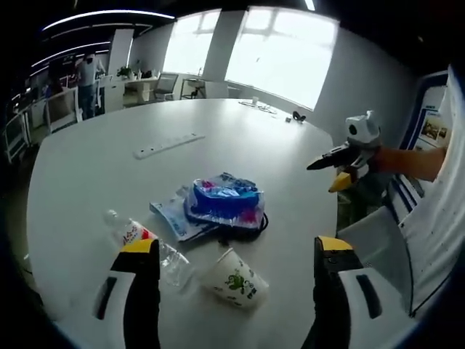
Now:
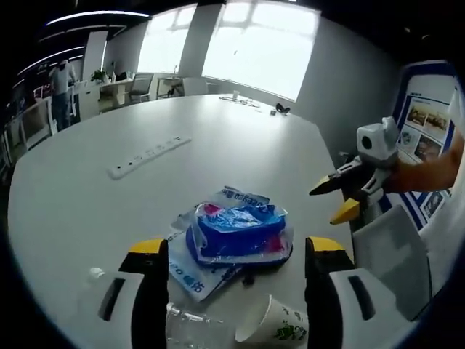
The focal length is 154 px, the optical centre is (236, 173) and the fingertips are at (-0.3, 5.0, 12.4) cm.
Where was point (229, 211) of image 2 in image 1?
[221, 188]
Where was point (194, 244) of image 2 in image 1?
[187, 203]
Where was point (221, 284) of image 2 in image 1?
[200, 234]
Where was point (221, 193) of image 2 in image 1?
[219, 177]
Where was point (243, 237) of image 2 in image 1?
[224, 204]
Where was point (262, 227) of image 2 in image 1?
[240, 198]
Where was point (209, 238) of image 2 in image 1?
[199, 200]
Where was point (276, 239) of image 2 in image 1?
[251, 212]
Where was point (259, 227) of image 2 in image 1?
[237, 198]
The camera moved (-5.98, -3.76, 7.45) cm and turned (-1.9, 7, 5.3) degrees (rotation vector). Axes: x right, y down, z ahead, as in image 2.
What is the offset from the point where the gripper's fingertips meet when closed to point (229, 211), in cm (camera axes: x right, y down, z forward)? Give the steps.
Same point in image 1: (221, 188)
Lens distortion: small
Corrected for the turn = (221, 188) rotated by (1.9, -7, -5.3) degrees = (203, 185)
Disparity in x = 203 − 229 = -26 px
Pixels from centre = 203 − 236 = -33 px
Depth = (focal length × move right − pixels from centre × move ahead) ÷ disparity = (154 × (-5.98) − (-33) × 7.45) ÷ (-26) = (-920.92 − (-245.85)) ÷ (-26) = -675.07 ÷ (-26) = 26.0 cm
Right of the camera ≈ -1.2 cm
Down from the camera ≈ 6.6 cm
Offset = (right, down, depth) − fingertips = (-1.2, 6.6, 26.0) − (-0.3, 5.0, 12.4) = (-0.9, 1.6, 13.6) cm
Between the fingers? no
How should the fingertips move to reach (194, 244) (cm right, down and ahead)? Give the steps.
Same point in image 1: (187, 203)
Lens distortion: too large to triangulate
Estimated depth ≈ 18.3 cm
Right of the camera ≈ -5.6 cm
Down from the camera ≈ 9.5 cm
Offset = (right, down, depth) − fingertips = (-5.6, 9.5, 18.3) − (-0.3, 5.0, 12.4) = (-5.3, 4.5, 5.9) cm
Between the fingers? no
